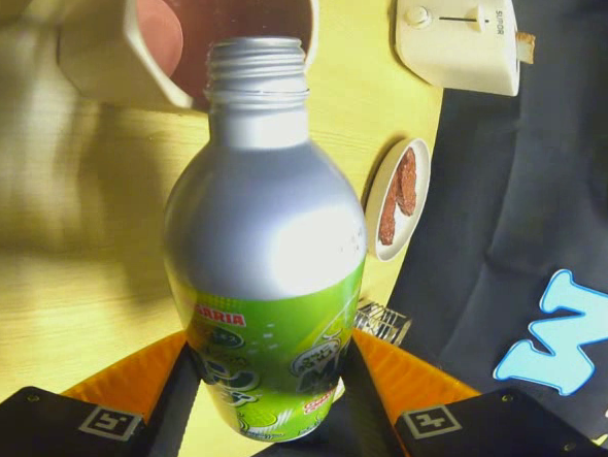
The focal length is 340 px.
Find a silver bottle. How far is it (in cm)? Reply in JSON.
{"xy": [265, 240], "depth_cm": 8.2}
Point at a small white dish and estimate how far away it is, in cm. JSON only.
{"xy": [383, 251], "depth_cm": 49.5}
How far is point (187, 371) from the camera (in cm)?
11.5
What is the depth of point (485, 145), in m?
0.61
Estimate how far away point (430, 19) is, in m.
0.33
